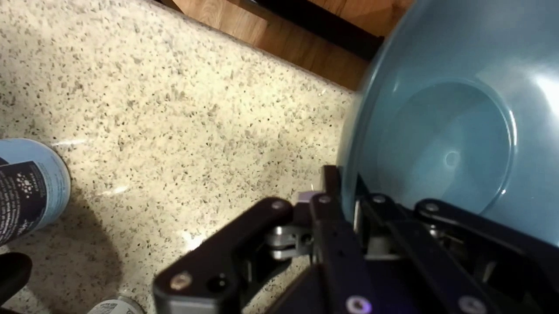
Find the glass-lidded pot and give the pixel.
I can't tell, because I don't see any glass-lidded pot.

Where in the image do you see the speckled stone counter, and how far from the camera (in inches)?
column 196, row 109, 11.5 inches

